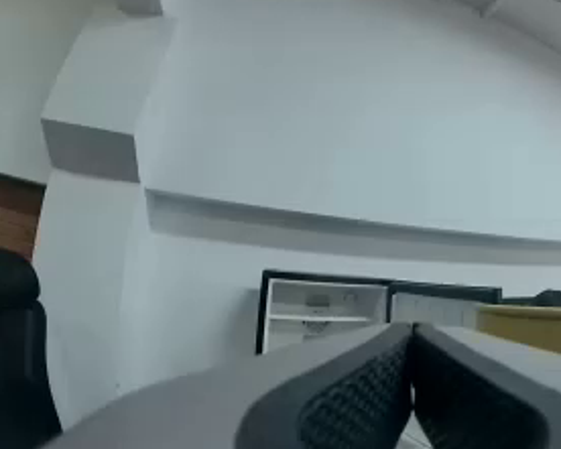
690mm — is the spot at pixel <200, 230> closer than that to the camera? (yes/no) No
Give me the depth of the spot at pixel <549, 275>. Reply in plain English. The distance between the lens and the spot at pixel <549, 275> is 146.6cm.
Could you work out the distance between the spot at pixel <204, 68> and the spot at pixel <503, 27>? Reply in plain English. The vector from the spot at pixel <204, 68> to the spot at pixel <503, 27> has a length of 204.1cm.
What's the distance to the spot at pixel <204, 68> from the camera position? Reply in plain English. The z-distance from the camera to the spot at pixel <204, 68> is 133.3cm.
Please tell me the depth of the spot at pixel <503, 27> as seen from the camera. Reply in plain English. Looking through the camera, the spot at pixel <503, 27> is about 151.8cm away.
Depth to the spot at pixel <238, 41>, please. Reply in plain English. The spot at pixel <238, 41> appears at a camera distance of 136.0cm.
